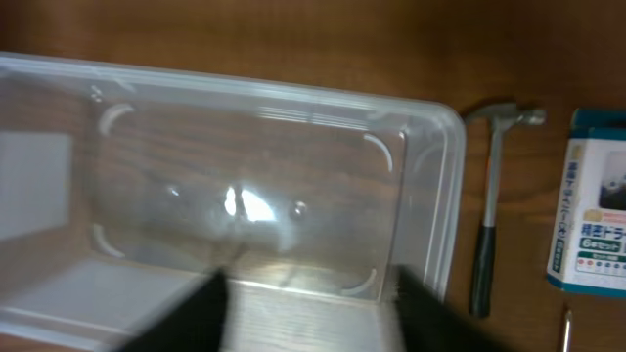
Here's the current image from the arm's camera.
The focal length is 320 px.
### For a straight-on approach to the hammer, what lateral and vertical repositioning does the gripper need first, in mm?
That's 154 mm to the right and 9 mm up.

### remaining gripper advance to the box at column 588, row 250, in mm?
It's 130 mm.

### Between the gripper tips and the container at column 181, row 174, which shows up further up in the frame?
The container at column 181, row 174 is further up in the frame.

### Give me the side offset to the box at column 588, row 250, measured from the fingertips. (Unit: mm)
Roughly 218 mm to the right for the box at column 588, row 250.

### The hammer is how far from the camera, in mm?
251 mm or so.

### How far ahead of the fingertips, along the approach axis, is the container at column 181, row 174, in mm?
Close to 197 mm.

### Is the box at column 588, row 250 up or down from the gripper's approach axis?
In gripper coordinates, pointing straight at the box at column 588, row 250 requires the gripper to move down.

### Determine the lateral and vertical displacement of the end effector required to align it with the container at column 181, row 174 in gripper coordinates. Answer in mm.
To line the gripper up with the container at column 181, row 174 in its own frame, it should move 122 mm to the left and 52 mm down.

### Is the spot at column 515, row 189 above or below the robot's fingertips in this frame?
In the frame, the spot at column 515, row 189 is above the robot's fingertips.

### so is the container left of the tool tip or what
yes

